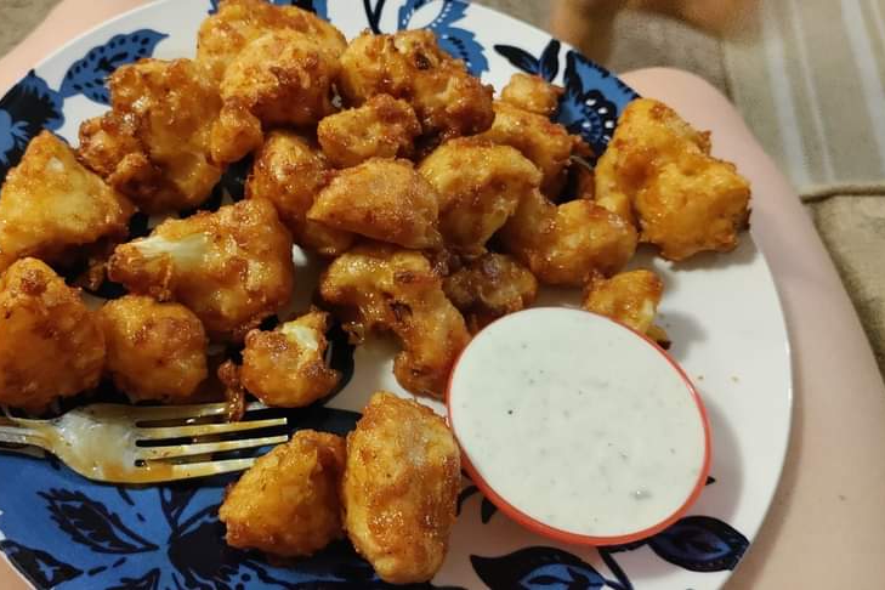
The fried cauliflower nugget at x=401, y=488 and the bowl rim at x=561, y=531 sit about 48 mm from each other.
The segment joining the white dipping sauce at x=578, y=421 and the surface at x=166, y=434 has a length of 120 mm.
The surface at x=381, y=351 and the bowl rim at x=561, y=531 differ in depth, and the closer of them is the bowl rim at x=561, y=531.
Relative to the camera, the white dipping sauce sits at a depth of 324 mm.
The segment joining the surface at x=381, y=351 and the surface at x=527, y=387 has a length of 55 mm.
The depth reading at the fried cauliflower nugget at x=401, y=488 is 298 mm.
